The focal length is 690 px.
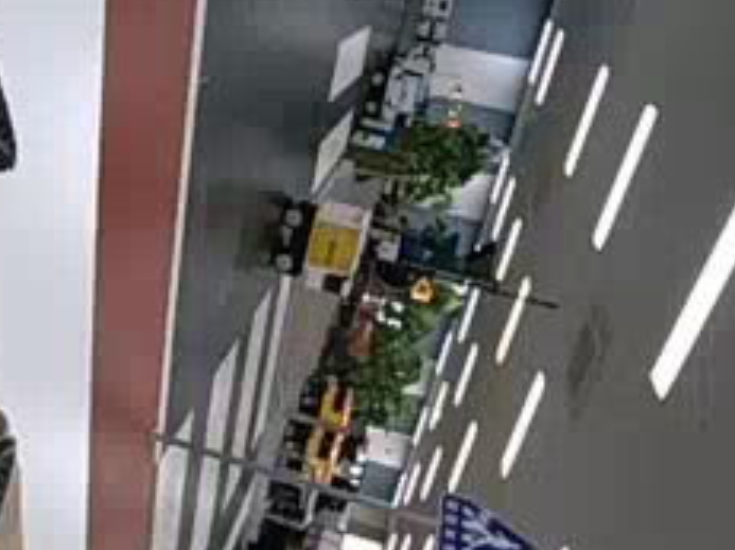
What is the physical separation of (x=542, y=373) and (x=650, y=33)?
10.940 feet

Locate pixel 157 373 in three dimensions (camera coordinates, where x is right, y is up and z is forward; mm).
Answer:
(-1091, -513, 3454)

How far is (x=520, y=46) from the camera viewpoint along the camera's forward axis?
1400.9 centimetres

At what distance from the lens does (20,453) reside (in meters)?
0.460

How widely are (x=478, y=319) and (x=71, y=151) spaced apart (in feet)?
37.778

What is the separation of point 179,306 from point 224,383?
1.525 metres

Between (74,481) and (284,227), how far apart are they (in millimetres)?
5174

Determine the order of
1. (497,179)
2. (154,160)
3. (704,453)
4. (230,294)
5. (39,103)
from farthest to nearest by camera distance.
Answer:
1. (497,179)
2. (230,294)
3. (704,453)
4. (154,160)
5. (39,103)

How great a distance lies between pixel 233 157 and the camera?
3842 mm

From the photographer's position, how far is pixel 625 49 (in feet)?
24.559

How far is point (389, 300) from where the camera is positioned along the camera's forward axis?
13.811 meters

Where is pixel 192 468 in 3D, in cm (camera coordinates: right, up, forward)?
(-119.8, -133.2, 455.8)

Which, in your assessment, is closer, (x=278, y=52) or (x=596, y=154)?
(x=278, y=52)

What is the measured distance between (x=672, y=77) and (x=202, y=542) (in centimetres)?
529.5

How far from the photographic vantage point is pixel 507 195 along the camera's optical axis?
1262.5cm

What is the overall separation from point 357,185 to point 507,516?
4446 millimetres

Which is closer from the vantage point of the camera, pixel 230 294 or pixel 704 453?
pixel 704 453

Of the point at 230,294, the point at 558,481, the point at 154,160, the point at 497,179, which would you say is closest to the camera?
the point at 154,160

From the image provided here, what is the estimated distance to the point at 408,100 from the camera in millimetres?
9218

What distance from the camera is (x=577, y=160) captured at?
8.322m

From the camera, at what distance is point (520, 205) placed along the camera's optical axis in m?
11.150

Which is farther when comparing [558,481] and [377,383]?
[377,383]

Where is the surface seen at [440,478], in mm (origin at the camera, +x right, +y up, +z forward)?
(1083, -3110, 10626)
